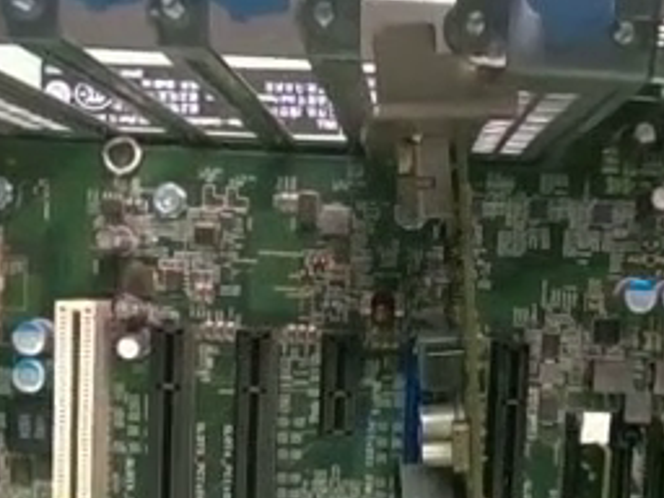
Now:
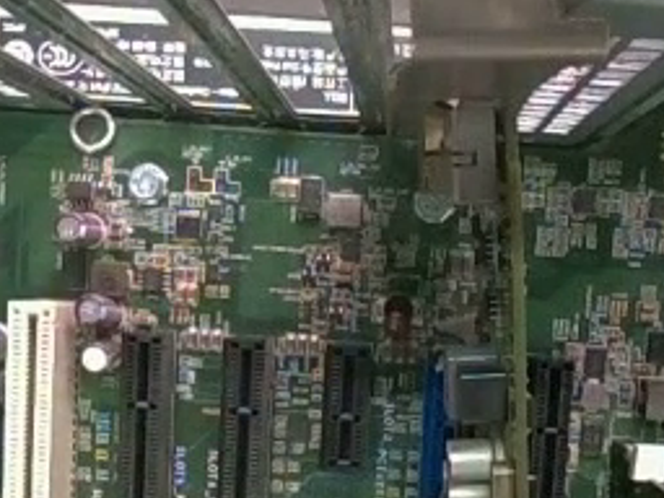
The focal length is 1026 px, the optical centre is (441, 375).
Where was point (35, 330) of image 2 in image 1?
[78, 325]
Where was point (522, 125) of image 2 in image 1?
[481, 149]
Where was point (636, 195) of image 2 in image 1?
[582, 203]
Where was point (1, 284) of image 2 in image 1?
[47, 286]
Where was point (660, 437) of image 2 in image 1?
[606, 406]
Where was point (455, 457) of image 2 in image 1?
[425, 419]
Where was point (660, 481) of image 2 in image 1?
[603, 442]
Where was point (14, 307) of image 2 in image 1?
[60, 306]
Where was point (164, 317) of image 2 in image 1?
[185, 312]
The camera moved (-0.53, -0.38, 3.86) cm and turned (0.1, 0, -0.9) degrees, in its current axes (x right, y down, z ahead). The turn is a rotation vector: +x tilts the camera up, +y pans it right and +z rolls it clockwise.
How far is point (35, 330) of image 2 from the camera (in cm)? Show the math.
In image 1: (78, 325)
Lens distortion: small
With the camera's turn undone = (78, 325) rotated by (-0.1, 0, 0.9) degrees = (79, 321)
Disparity in x = 79 - 35 = 44 px
Pixels from centre = 79 - 441 = -362 px
Depth = (focal length * move right - pixels from centre * move ahead) / disparity = (1026 * (-0.53) - (-362) * 3.86) / 44 = (-543.78 - (-1397.32)) / 44 = 853.54 / 44 = 19.4 cm
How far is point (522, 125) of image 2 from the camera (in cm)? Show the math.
In image 1: (481, 149)
Lens distortion: small
With the camera's turn undone = (481, 149) rotated by (-0.1, 0, 0.9) degrees = (485, 152)
Disparity in x = 485 - 522 = -37 px
Pixels from centre = 485 - 441 = 44 px
Depth = (focal length * move right - pixels from centre * move ahead) / disparity = (1026 * (-0.53) - 44 * 3.86) / (-37) = (-543.78 - 169.84) / (-37) = -713.62 / (-37) = 19.3 cm
